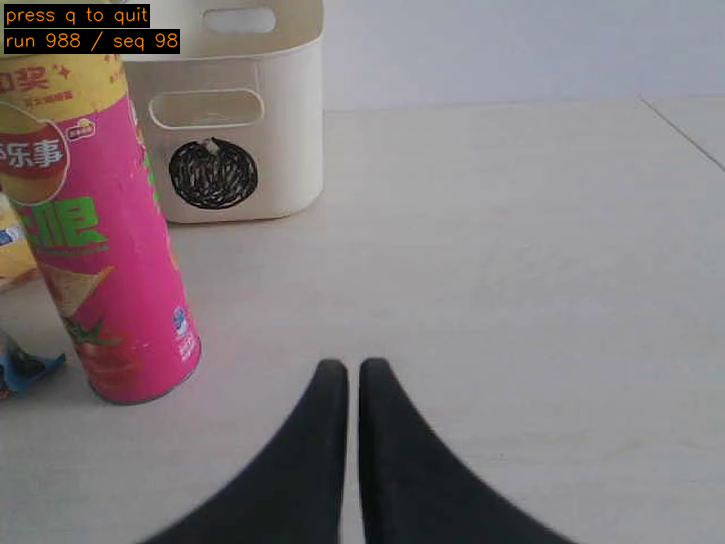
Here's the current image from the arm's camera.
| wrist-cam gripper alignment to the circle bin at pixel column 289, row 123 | 1.9 inches to the left; 0.5 inches up |
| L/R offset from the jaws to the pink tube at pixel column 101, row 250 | 4.7 inches to the left |
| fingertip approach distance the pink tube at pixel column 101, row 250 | 5.8 inches |
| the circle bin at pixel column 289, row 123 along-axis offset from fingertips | 12.8 inches |
